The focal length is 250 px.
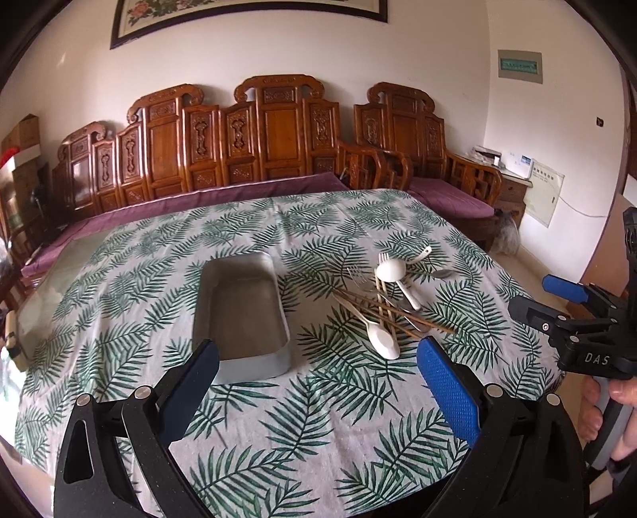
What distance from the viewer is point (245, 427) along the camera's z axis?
22.7cm

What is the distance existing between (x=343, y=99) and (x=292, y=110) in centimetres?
33.4

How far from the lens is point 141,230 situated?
0.606 meters

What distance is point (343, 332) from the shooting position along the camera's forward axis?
0.347 meters

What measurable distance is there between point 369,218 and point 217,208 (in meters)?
0.461

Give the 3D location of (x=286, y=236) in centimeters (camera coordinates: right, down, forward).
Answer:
(-7.5, -8.1, 56.0)

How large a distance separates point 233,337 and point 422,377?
0.879ft

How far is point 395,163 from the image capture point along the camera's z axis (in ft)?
3.318

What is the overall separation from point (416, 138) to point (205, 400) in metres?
1.741

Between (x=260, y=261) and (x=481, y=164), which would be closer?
(x=260, y=261)

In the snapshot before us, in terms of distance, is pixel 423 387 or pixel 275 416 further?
pixel 423 387

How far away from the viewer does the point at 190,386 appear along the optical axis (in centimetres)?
8.3

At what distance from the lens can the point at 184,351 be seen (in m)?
0.303

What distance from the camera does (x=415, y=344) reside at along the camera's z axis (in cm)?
32.6

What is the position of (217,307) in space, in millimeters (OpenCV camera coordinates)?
(-163, 59, 372)

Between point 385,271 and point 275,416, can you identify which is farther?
point 385,271

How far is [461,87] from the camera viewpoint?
1.250 m

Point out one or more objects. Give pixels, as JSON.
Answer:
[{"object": "white wall", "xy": [247, 52]}]
